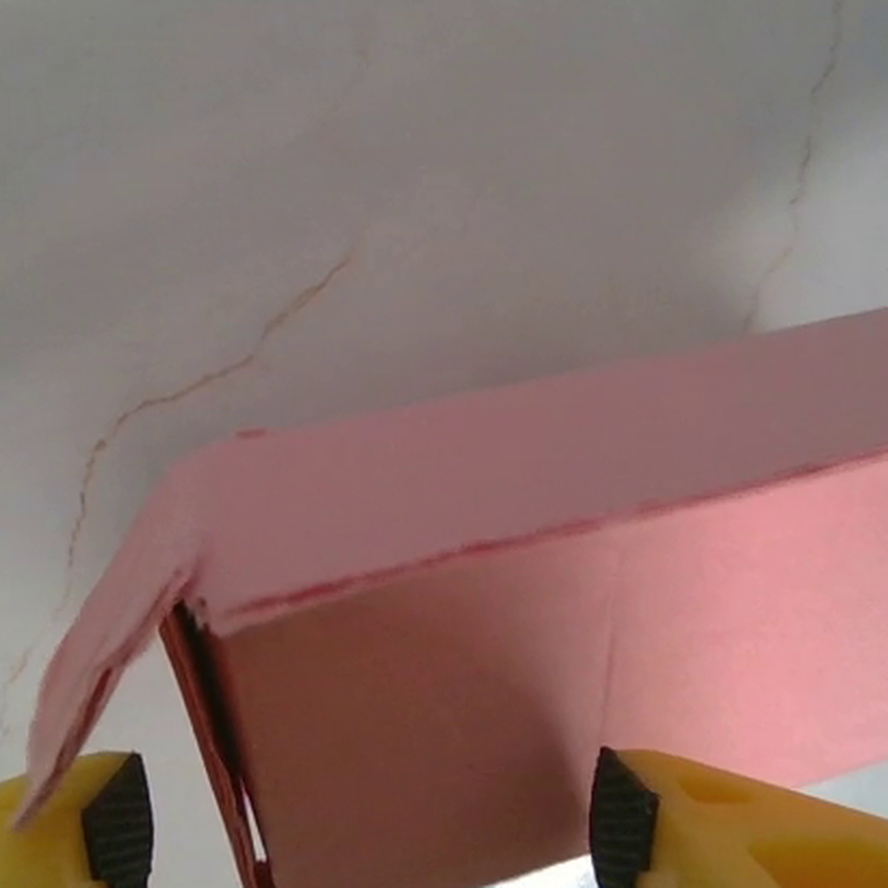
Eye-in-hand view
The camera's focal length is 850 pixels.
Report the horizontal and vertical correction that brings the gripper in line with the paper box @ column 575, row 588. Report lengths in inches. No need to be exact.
Right: 1 inch, up: 1 inch
